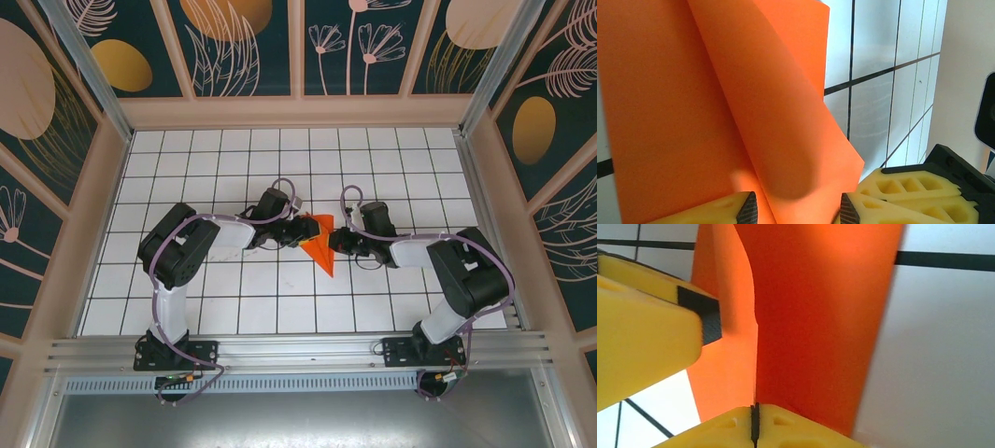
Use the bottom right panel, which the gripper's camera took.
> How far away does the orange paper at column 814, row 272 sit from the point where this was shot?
0.109 m
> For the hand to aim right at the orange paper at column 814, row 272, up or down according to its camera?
up
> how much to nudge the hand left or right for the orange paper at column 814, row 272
right: 0.020 m
